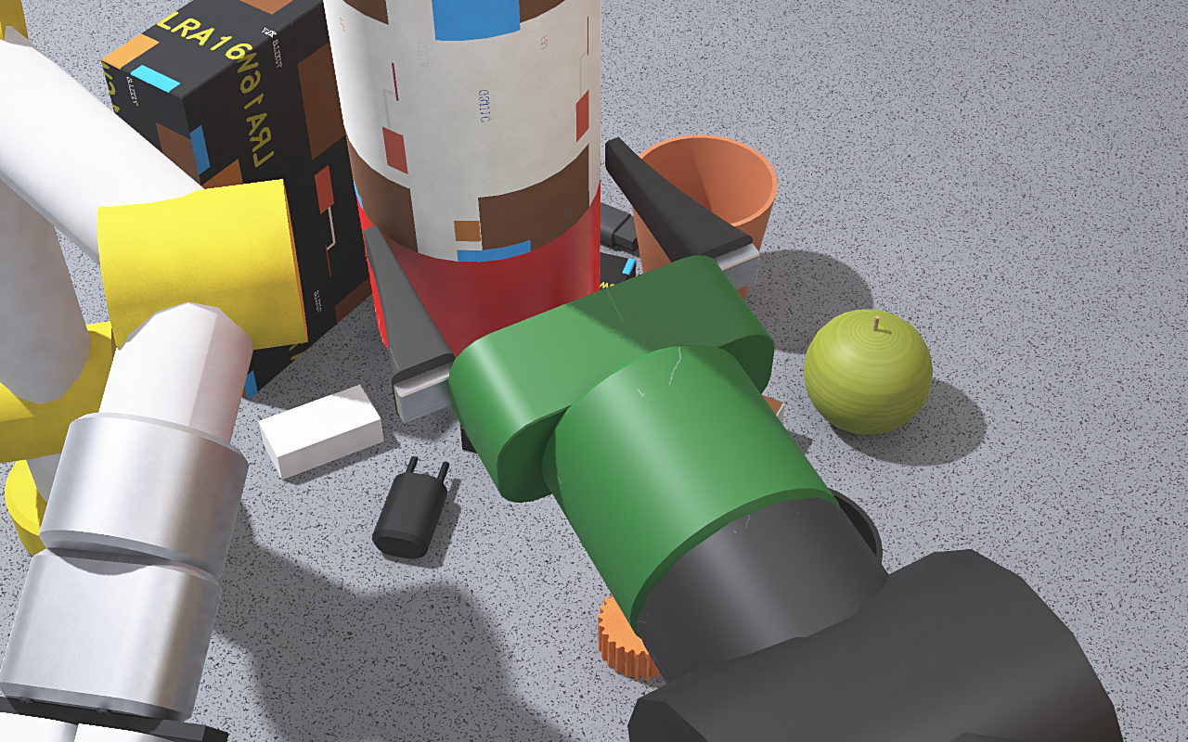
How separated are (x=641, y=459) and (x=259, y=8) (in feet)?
1.679

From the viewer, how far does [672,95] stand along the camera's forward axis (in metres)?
1.215

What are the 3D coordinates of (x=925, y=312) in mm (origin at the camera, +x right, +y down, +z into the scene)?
(213, -38, 1056)

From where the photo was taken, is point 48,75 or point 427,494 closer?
point 48,75

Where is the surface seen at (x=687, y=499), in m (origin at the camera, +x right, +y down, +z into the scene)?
(0.026, 0.036, 0.464)

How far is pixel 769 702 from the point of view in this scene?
0.414m

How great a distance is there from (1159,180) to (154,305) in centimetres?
77.5

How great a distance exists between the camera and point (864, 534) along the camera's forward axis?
846 mm

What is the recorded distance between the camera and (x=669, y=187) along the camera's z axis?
572 mm

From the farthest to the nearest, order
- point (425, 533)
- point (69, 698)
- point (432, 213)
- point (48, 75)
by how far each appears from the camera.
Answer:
1. point (425, 533)
2. point (48, 75)
3. point (69, 698)
4. point (432, 213)

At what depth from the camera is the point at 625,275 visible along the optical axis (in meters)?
0.987

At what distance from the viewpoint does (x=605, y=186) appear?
44.95 inches

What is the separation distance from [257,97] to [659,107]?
15.55 inches

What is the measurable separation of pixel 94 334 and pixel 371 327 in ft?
0.744

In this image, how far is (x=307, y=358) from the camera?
1025 mm

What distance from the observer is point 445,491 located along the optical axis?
93.3 cm

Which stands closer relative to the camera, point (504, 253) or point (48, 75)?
point (504, 253)

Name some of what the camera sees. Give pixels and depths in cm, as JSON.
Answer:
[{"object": "box", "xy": [321, 431], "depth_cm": 95.4}]
